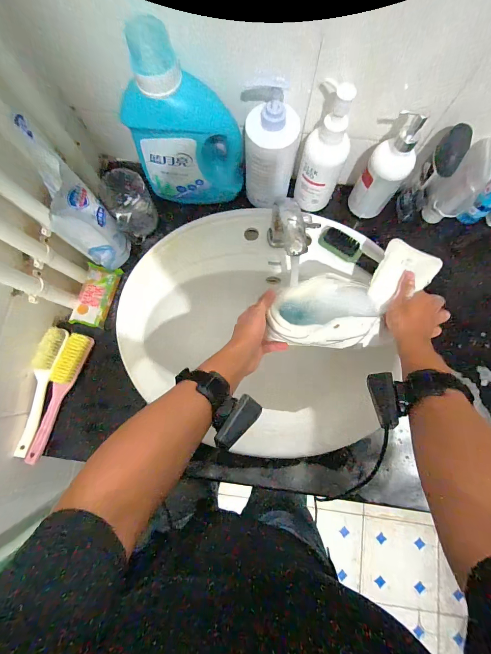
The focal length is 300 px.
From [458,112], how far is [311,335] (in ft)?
1.309

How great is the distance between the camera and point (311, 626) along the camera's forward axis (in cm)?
31.1

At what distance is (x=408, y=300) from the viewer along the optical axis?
0.442 metres

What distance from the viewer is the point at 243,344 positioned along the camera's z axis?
41.9 centimetres

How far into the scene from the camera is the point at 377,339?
1.595ft

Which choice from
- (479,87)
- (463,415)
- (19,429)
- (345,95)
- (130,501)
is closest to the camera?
(130,501)

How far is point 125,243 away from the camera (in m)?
0.541

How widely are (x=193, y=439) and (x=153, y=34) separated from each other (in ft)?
1.559

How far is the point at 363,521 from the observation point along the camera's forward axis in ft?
3.852

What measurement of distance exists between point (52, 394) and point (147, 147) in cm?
44.2

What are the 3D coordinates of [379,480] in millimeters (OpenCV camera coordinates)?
(229, 262, 503)

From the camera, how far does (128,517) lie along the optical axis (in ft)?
0.880

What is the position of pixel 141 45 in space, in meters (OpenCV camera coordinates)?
(-0.122, -0.331, 0.347)

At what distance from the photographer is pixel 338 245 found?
55.0 centimetres

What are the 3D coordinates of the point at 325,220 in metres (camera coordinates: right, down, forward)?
(0.152, -0.204, 0.564)

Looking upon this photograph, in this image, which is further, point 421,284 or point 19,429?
point 19,429

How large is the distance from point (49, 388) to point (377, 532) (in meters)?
1.267

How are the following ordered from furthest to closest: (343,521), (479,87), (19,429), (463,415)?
(343,521) → (19,429) → (479,87) → (463,415)

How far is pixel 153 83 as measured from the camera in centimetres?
37.8

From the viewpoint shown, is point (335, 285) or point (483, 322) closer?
point (335, 285)

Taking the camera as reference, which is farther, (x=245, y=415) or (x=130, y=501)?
(x=245, y=415)

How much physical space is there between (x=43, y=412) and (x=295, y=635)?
0.481 metres

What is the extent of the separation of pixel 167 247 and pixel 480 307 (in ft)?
1.949
